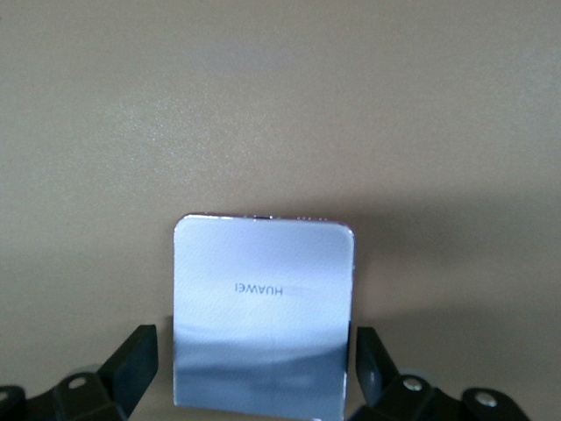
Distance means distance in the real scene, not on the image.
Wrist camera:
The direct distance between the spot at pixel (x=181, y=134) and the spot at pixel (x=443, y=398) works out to fourteen centimetres.
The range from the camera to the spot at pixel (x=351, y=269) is fourteen centimetres.
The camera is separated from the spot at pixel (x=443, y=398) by ten centimetres.
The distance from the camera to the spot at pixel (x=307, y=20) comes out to fifteen centimetres.
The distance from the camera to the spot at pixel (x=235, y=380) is fourteen centimetres.
